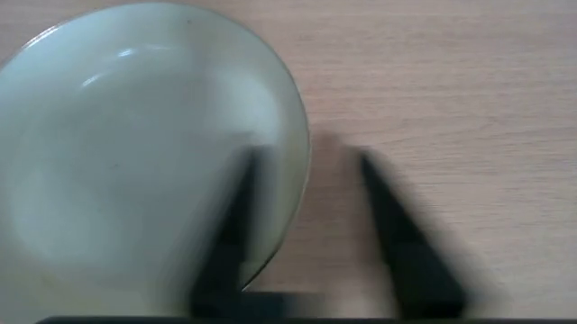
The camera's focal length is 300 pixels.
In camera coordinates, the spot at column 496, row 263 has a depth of 12.8 centimetres.
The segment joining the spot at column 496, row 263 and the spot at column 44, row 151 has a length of 22.1 centimetres.
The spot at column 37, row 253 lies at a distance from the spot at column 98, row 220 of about 3.2 centimetres.
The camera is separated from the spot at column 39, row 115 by 14.4 centimetres.
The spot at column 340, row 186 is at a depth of 14.3 centimetres.
